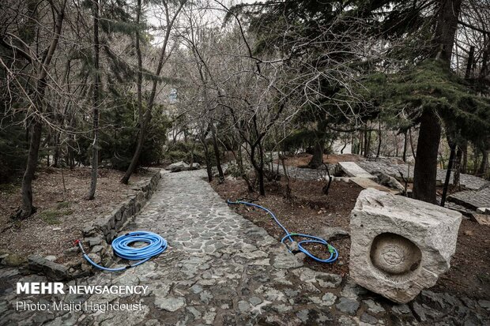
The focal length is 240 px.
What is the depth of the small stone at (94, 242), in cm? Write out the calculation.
Endpoints: (83, 243), (102, 239)
True size: about 31.0 cm
Apparent size = sqrt((102 - 83)^2 + (243 - 239)^2) = 19 px
Distance = focal length * true size / apparent size = 240 * 31.0 / 19 = 391.6 cm
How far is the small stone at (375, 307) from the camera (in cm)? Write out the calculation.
Endpoints: (362, 300), (385, 311)
True size: about 29.2 cm
Apparent size = sqrt((385 - 362)^2 + (311 - 300)^2) = 25 px
Distance = focal length * true size / apparent size = 240 * 29.2 / 25 = 280.3 cm
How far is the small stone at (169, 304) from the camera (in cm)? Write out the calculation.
Endpoints: (154, 303), (185, 303)
True size: about 36.5 cm
Apparent size = 185 - 154 = 31 px
Distance = focal length * true size / apparent size = 240 * 36.5 / 31 = 282.6 cm
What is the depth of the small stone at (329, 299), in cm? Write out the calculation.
Endpoints: (321, 298), (336, 298)
True size: about 18.3 cm
Apparent size = 336 - 321 = 15 px
Distance = focal length * true size / apparent size = 240 * 18.3 / 15 = 292.8 cm
